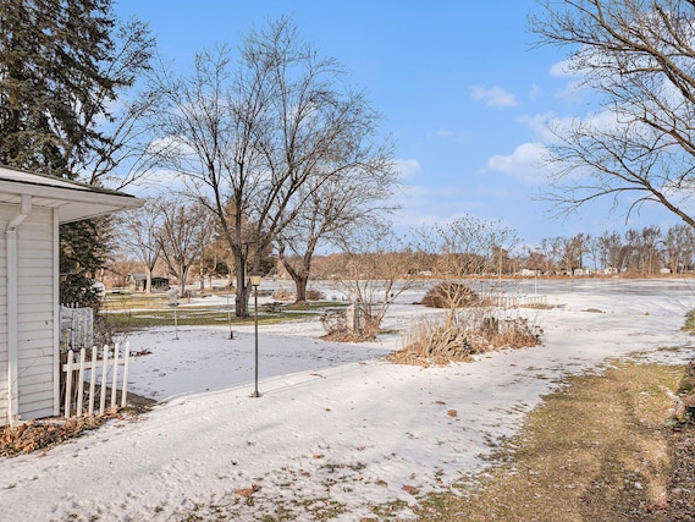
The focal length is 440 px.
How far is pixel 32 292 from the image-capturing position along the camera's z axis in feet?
15.8

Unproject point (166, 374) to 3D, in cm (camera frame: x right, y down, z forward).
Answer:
(-319, 200, 768)

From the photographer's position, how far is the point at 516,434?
5124 millimetres

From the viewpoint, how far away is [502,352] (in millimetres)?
10516

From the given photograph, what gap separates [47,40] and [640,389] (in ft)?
56.9

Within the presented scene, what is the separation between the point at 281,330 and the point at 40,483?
35.4ft

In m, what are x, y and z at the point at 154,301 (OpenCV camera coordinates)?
(-14.03, 2.92, 31.67)

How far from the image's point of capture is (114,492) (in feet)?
11.1

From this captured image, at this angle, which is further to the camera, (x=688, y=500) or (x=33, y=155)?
(x=33, y=155)

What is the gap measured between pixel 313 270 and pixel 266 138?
31.6 ft

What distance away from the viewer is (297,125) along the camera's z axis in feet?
59.7

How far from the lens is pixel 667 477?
3988 millimetres

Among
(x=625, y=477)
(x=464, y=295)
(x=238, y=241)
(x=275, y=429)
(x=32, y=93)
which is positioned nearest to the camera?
(x=625, y=477)

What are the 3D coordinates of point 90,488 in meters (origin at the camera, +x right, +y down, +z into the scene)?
(-2.03, 1.79, 3.43)

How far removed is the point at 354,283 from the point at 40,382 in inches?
348

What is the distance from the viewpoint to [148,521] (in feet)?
9.89

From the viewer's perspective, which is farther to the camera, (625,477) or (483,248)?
(483,248)

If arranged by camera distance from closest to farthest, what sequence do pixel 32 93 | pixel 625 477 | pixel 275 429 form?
pixel 625 477 < pixel 275 429 < pixel 32 93

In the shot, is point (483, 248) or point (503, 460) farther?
point (483, 248)

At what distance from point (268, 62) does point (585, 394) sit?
16390 millimetres

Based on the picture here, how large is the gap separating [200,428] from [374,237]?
1010cm

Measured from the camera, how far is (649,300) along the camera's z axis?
2437 cm

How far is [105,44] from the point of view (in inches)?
616
